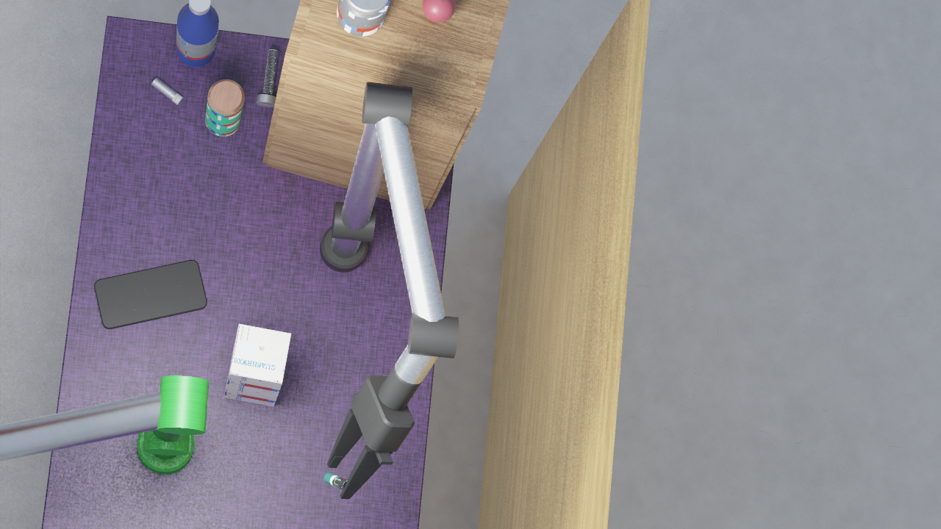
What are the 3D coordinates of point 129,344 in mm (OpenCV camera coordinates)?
(-497, 116, 3843)

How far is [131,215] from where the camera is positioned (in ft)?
12.738

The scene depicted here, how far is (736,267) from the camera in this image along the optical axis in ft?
15.926

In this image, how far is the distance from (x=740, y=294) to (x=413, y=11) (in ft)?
5.250

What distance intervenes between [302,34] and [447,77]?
0.193m

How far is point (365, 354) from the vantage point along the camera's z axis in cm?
388.5

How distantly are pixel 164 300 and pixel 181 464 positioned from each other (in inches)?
9.72

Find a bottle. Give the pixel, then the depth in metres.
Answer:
[196,33], 3.792 metres

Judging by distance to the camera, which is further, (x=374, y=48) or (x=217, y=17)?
(x=217, y=17)

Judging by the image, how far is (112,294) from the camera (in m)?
3.847

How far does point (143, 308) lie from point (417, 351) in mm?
695

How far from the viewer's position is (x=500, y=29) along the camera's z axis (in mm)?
3408

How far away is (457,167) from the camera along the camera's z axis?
15.833ft

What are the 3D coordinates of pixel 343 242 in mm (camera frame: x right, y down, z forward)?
(-182, -31, 3779)

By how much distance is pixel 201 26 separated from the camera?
377.8 centimetres

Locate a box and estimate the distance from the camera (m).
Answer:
(257,365), 3.647 m

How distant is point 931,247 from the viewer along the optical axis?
491.1 cm

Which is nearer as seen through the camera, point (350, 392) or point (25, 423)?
point (25, 423)

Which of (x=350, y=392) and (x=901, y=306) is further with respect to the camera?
(x=901, y=306)
